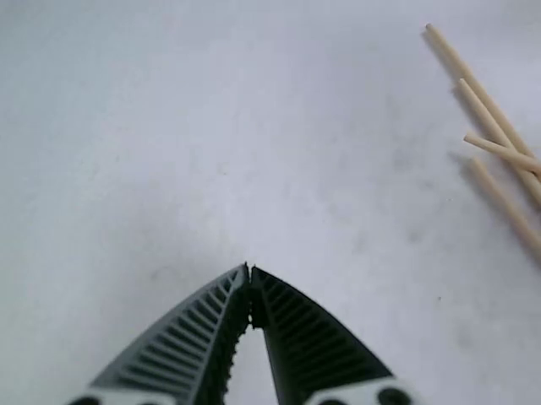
Tell me how much more distant point (521, 44) is than point (507, 338). Measure in millimeters. No need to be exact.
Answer:
57 mm
What is the distance between the camera and point (352, 362)? Measure in millimeters. No need to be exact.
Answer:
86 mm
In terms of depth, which comes first from the camera: point (18, 72) or point (511, 188)?
Answer:
point (511, 188)
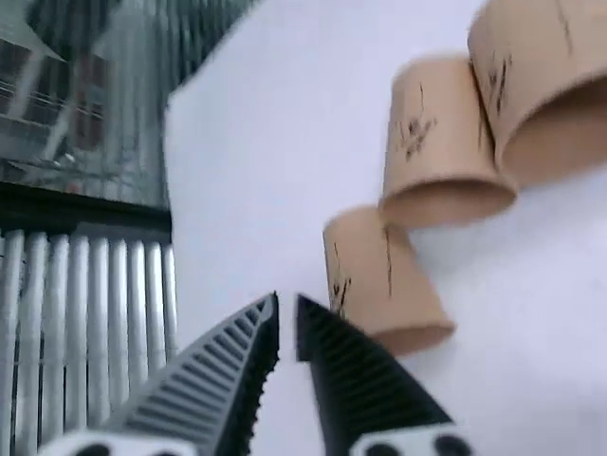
What is the distance between the camera and point (541, 228)? Measure in millimeters. No need to be exact.
Answer:
227 mm
In terms of depth, which comes first from the camera: point (588, 313) or point (223, 211)?
Answer:
point (588, 313)
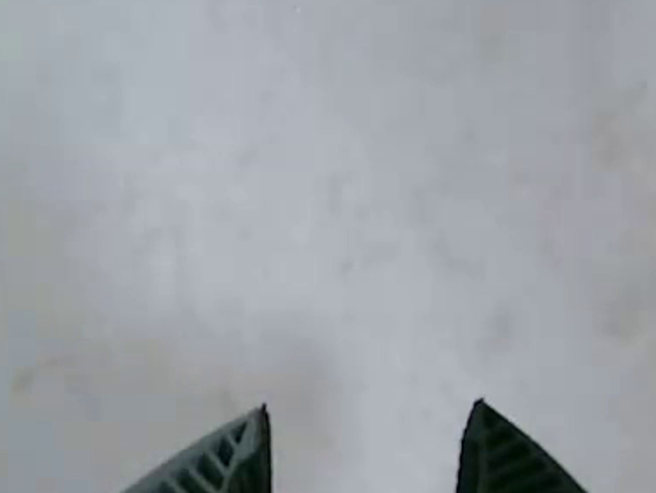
What is the distance between the camera and point (7, 299)? Measure in millimeters. No need to be exact.
Answer:
197 mm
